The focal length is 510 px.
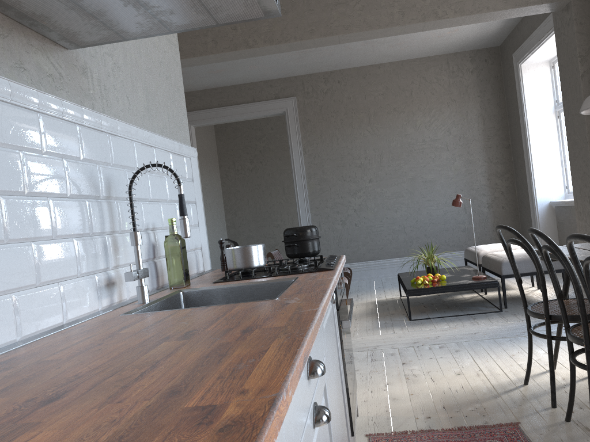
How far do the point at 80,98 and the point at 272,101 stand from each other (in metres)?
6.44

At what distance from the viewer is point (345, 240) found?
7.96 meters

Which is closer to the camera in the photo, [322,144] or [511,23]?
[511,23]

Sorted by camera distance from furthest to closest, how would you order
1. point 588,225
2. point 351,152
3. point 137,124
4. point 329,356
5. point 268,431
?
point 351,152 → point 588,225 → point 137,124 → point 329,356 → point 268,431

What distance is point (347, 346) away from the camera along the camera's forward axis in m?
2.22

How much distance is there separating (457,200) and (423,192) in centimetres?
288

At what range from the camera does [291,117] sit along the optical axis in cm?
798

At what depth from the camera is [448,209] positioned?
7798 millimetres

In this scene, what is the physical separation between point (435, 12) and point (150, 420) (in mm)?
4906

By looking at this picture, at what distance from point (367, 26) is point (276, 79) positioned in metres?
3.37

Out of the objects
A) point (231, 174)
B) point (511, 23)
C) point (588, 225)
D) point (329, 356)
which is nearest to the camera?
point (329, 356)

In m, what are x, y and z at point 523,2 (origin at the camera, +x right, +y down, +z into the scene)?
(1.91, -2.03, 4.72)

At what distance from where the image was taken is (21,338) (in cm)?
124

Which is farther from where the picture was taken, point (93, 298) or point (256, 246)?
point (256, 246)

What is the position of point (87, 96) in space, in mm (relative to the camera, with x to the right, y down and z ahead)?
(-795, -430, 1766)

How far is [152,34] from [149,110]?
2.33 ft

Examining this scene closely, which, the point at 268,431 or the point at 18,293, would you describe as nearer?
the point at 268,431

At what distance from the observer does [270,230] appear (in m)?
10.4

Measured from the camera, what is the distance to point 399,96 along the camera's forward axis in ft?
25.7

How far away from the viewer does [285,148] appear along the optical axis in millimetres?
10385

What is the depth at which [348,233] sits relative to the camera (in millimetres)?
7951

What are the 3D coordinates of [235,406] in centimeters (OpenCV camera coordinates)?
(-10, 23, 62)

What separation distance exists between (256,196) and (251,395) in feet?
32.5
